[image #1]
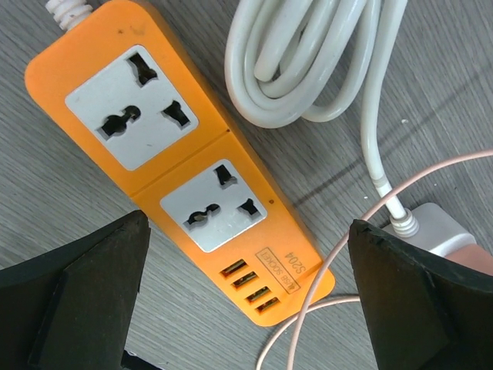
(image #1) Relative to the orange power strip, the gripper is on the right.
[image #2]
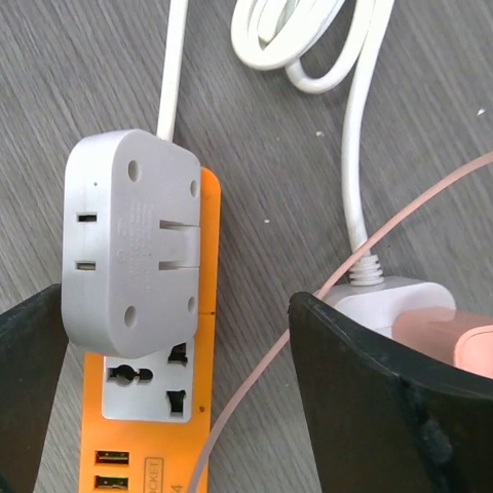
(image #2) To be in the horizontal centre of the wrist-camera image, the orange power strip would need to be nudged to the right.
